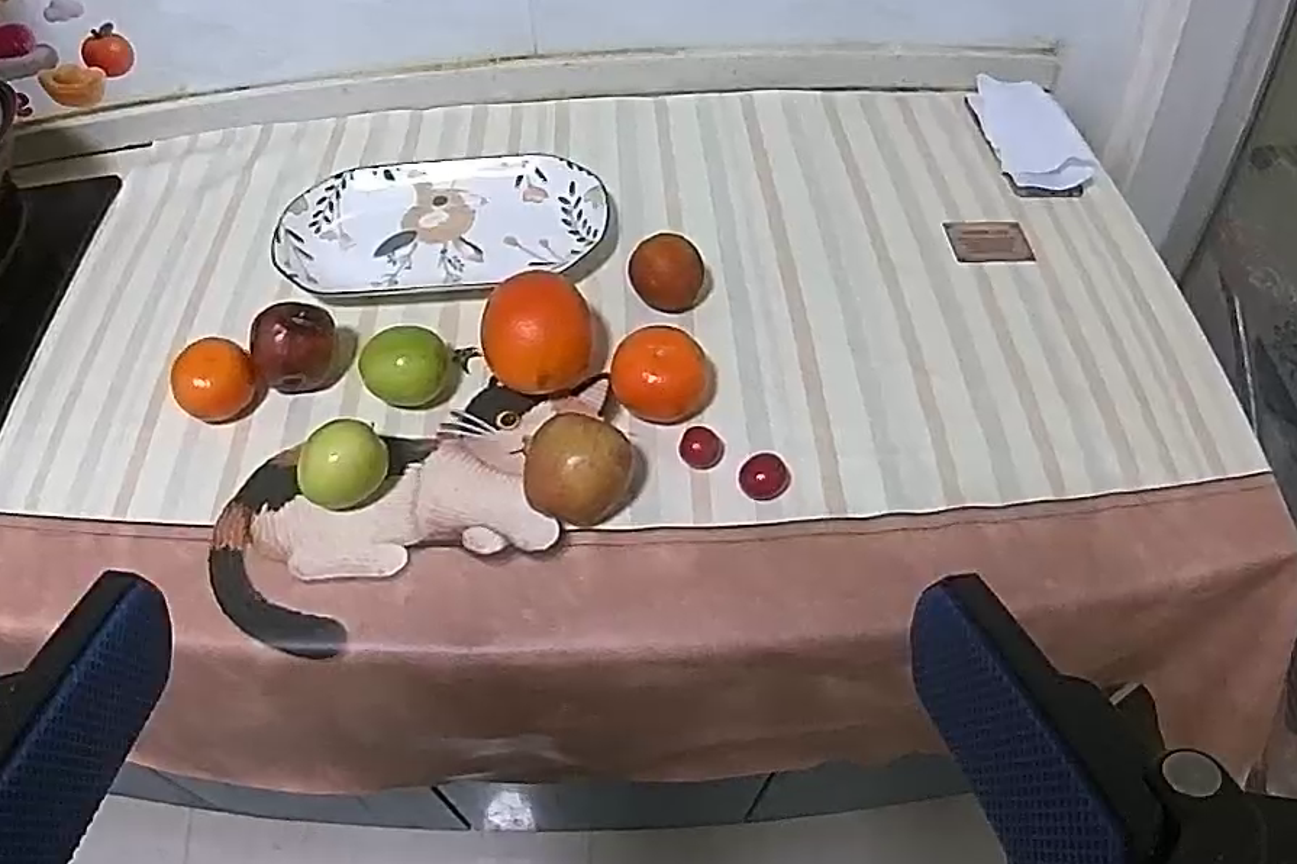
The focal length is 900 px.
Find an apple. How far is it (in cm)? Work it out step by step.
Position in the image: (292, 342)
Edges: (291, 302), (291, 392)
Size in the image = 392 − 302 = 90 px
True size ≈ 6.3 cm
Depth = focal length × true size ÷ size in the image = 900 × 6.3 ÷ 90 = 63.0 cm
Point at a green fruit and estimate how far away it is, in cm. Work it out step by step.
Position in the image: (339, 467)
Edges: (342, 419), (342, 509)
Size in the image = 509 − 419 = 90 px
True size ≈ 5.6 cm
Depth = focal length × true size ÷ size in the image = 900 × 5.6 ÷ 90 = 56.0 cm
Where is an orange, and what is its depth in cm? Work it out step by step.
Position in the image: (661, 376)
Edges: (610, 374), (710, 374)
Size in the image = 710 − 610 = 100 px
True size ≈ 6.5 cm
Depth = focal length × true size ÷ size in the image = 900 × 6.5 ÷ 100 = 58.5 cm
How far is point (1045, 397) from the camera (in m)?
0.56
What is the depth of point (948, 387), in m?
0.58
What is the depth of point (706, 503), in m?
0.54
